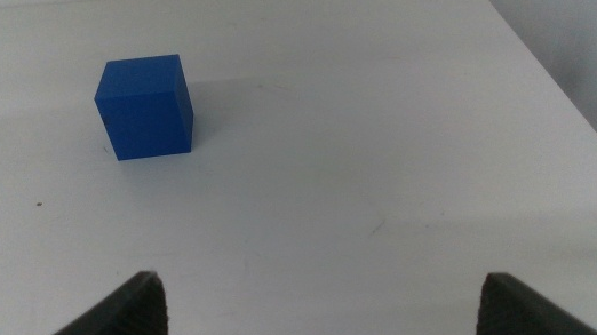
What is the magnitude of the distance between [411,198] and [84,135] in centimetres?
24.8

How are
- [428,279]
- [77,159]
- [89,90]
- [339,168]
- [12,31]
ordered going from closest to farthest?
1. [428,279]
2. [339,168]
3. [77,159]
4. [89,90]
5. [12,31]

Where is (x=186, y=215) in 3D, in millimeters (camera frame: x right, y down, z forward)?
(-70, 30, 323)

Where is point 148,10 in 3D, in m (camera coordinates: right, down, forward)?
(-0.165, -0.172, 0.569)

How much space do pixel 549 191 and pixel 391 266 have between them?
117 millimetres

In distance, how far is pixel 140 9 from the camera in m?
0.574

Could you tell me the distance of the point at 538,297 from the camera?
10.2 centimetres

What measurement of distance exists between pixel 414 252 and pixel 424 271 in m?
0.014

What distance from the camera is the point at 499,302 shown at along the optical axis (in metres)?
0.107

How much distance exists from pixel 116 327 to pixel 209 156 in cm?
28.3

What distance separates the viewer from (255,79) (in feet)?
1.456

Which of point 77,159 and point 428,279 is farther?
point 77,159

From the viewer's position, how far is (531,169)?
33.7 cm

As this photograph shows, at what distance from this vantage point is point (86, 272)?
0.293 metres

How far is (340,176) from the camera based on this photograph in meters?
0.342

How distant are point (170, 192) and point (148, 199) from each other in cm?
1.5

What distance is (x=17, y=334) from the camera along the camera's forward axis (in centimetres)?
26.4

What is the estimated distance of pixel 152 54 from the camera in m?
0.491

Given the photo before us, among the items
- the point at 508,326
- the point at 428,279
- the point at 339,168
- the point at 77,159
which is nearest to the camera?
the point at 508,326

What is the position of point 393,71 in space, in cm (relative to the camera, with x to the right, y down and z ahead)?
(8.1, -8.2, 44.1)

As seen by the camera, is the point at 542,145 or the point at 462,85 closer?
the point at 542,145

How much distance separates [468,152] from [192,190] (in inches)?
7.37
